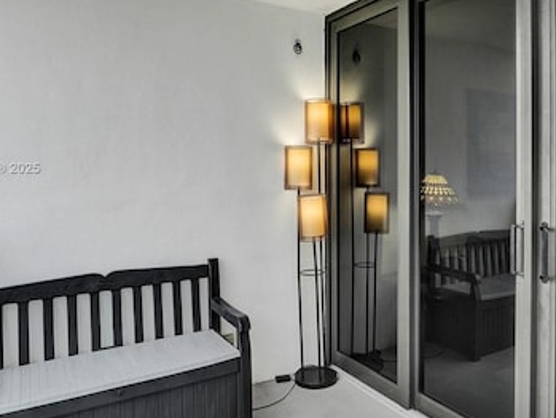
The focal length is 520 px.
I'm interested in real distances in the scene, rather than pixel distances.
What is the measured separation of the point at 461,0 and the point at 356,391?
2.53 metres

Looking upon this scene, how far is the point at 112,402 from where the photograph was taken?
2.72 metres

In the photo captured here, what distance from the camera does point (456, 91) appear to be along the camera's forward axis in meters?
2.73

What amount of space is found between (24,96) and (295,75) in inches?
66.3

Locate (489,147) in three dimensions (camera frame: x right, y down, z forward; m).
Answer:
(1.07, -0.31, 2.52)

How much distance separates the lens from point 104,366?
291 centimetres

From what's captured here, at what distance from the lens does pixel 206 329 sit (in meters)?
3.42

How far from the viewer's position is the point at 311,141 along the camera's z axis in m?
3.75

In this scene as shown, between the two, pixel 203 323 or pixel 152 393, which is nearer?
pixel 152 393

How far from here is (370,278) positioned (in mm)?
3579

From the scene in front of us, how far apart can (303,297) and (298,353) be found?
0.40m

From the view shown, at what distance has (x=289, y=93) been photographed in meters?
3.70

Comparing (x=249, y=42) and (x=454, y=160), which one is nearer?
(x=454, y=160)

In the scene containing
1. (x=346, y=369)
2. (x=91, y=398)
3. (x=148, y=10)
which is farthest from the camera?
(x=346, y=369)

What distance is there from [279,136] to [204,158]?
1.84ft

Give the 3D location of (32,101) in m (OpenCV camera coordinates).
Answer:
(-1.31, -0.59, 3.00)

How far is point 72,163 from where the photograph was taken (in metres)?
3.12

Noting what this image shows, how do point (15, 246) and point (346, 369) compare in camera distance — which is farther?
point (346, 369)

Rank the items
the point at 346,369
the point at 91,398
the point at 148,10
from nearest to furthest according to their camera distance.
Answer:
1. the point at 91,398
2. the point at 148,10
3. the point at 346,369

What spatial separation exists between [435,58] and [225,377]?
2.12 m

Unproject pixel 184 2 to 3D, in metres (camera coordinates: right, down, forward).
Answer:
(-0.58, -1.31, 3.32)

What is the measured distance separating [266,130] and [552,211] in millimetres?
2005

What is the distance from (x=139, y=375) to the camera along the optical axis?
2.77 metres
